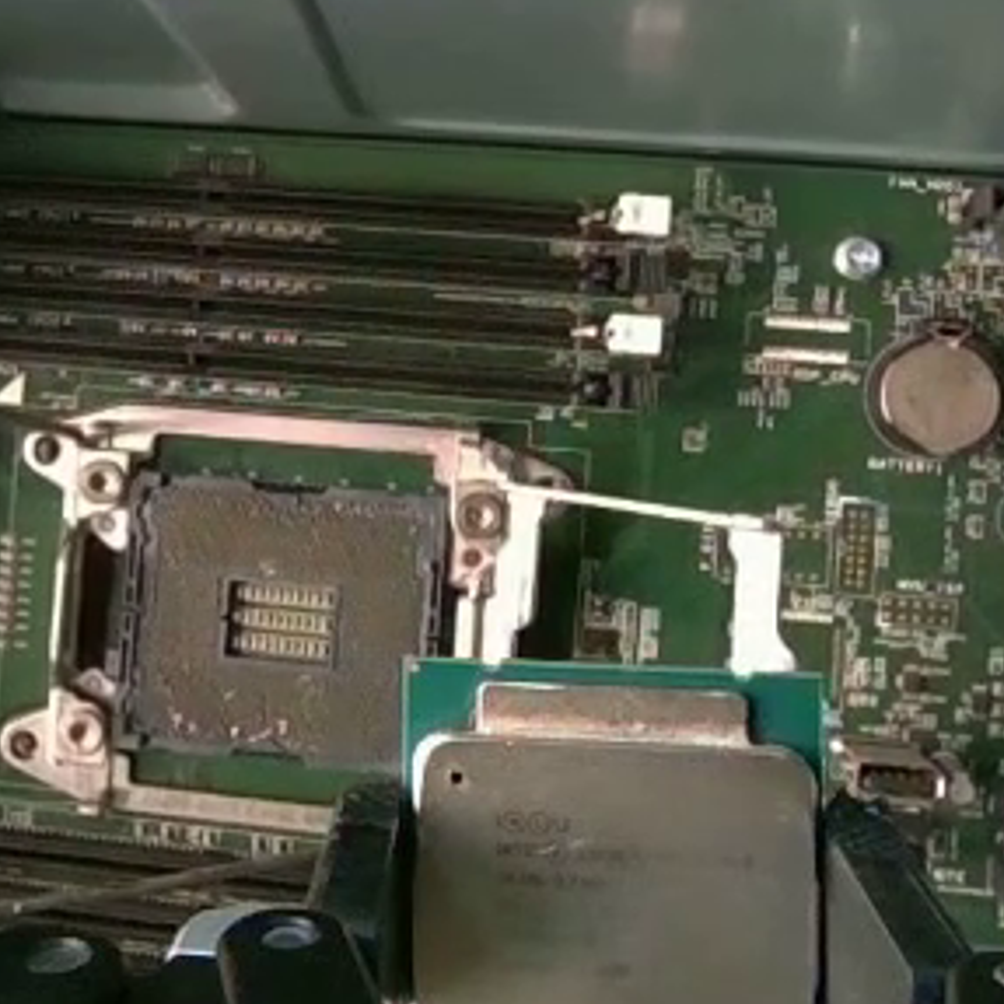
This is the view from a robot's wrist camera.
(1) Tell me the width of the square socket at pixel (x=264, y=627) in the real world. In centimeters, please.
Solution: My estimate is 5.6 cm.
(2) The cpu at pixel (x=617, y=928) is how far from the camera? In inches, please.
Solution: Looks like 5.7 in.
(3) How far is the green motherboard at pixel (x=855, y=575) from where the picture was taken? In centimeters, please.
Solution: Looks like 24.4 cm.
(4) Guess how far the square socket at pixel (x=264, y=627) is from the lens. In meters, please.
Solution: 0.254 m, roughly.
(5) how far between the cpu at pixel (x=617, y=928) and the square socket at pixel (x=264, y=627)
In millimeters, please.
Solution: That's roughly 117 mm.
